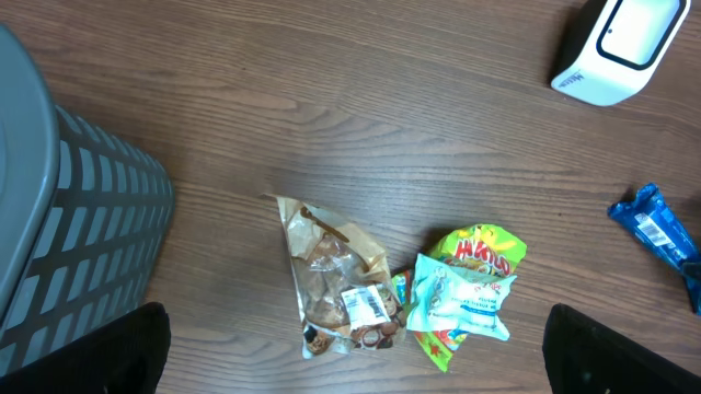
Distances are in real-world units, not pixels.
1. Give an estimate of the distance between the spot at (162, 197) and the spot at (392, 163).
25.5 cm
2. Distance between the spot at (452, 196) and the spot at (608, 259) please
22.7 cm
3. Can you tell how far the spot at (392, 163) is from the camera?
43.8 cm
4. Tell me if the spot at (162, 197) is farther away than the spot at (608, 259). (Y/N)
N
5. What distance is the spot at (117, 35) from the camera at?
41.1 cm
6. Distance of the spot at (452, 196) from the lens?
44.4 cm
7. How far is the spot at (673, 335) away from the spot at (117, 35)?
79.6 cm
8. How far from the camera would you say the spot at (538, 117) is?
45.7 cm
